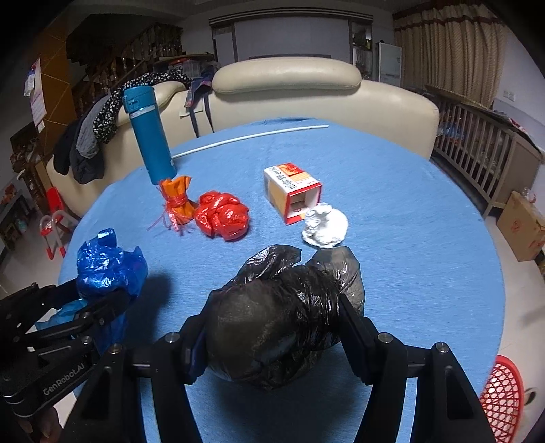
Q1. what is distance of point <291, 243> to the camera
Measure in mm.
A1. The camera is 249 millimeters from point <291, 243>.

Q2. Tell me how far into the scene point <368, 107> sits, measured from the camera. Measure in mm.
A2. Around 574 millimeters.

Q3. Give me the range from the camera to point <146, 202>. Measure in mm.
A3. Depth: 356 millimeters.

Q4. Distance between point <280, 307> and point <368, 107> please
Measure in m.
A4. Around 0.763 meters, point to point.

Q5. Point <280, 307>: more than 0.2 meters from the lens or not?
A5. No

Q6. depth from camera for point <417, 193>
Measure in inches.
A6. The depth is 12.4 inches.

